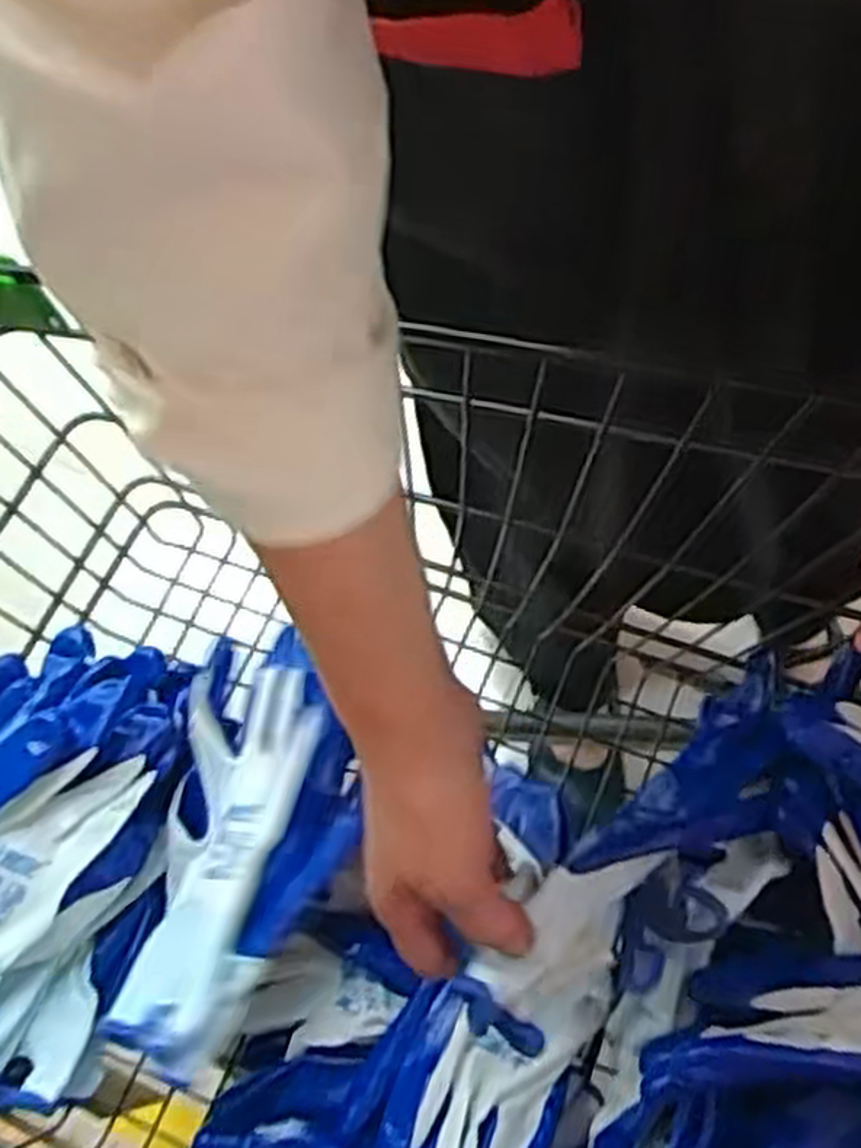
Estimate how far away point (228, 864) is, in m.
0.561
